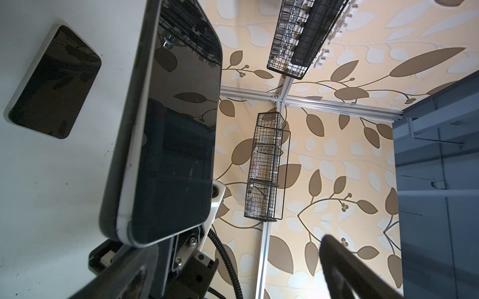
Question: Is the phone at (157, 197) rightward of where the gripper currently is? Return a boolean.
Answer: false

